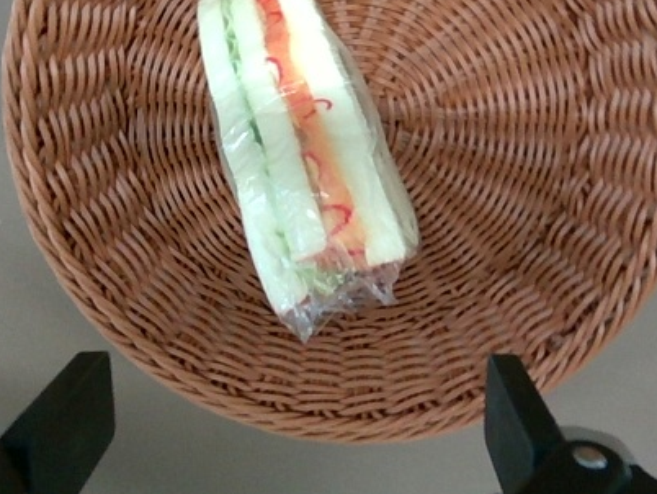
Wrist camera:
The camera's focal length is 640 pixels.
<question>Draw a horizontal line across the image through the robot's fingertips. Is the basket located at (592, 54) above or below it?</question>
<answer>above</answer>
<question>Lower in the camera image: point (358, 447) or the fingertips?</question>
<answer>point (358, 447)</answer>
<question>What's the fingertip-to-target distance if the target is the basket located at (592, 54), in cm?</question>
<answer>20.2</answer>
